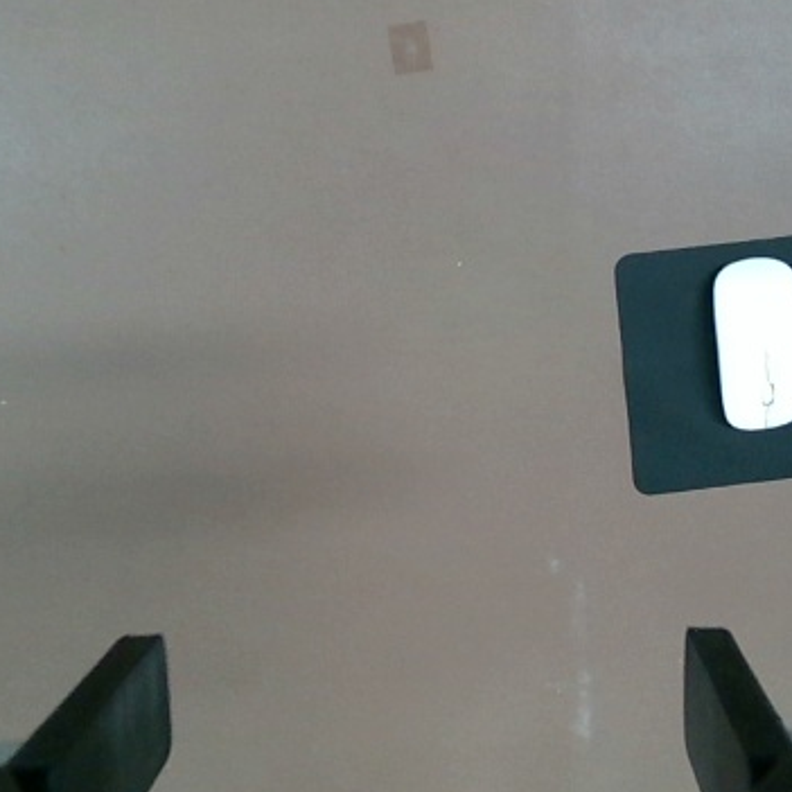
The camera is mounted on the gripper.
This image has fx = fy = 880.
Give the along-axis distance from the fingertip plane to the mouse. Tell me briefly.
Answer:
39.5 centimetres from the fingertips.
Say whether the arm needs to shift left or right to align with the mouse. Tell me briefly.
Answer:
My answer: right.
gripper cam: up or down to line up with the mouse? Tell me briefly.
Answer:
Up, in its own frame.
